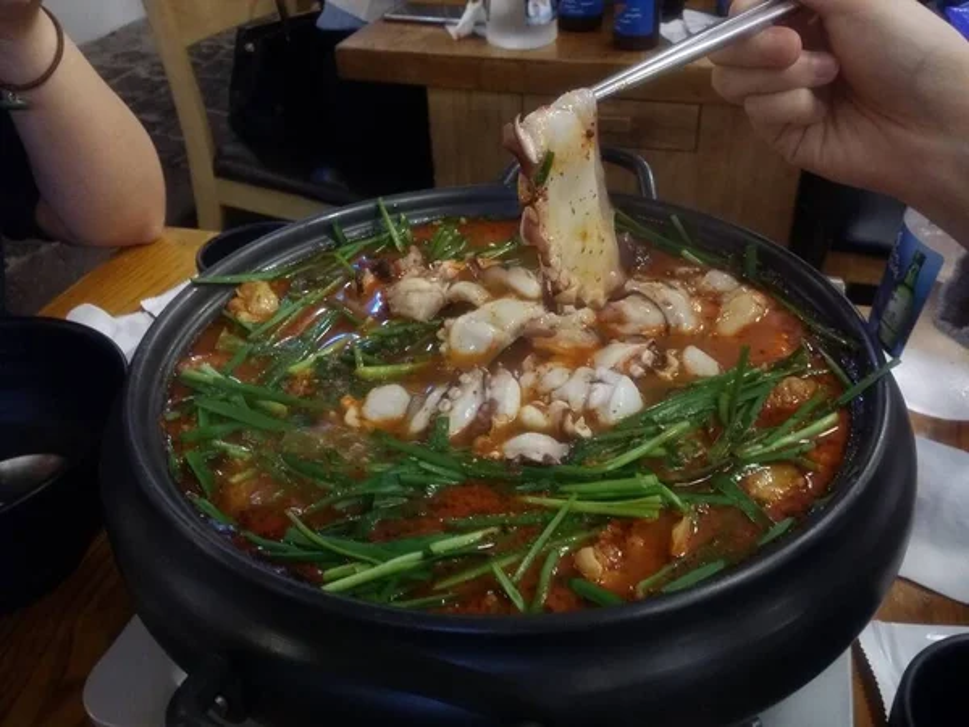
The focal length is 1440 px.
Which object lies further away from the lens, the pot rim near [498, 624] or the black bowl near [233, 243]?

the black bowl

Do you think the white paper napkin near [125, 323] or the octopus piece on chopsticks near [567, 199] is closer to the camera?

the octopus piece on chopsticks

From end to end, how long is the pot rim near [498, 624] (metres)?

0.282 m

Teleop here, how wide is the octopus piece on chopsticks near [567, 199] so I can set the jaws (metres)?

0.042 m

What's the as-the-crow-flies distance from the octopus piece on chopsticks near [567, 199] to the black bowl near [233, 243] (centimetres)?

19.9 cm

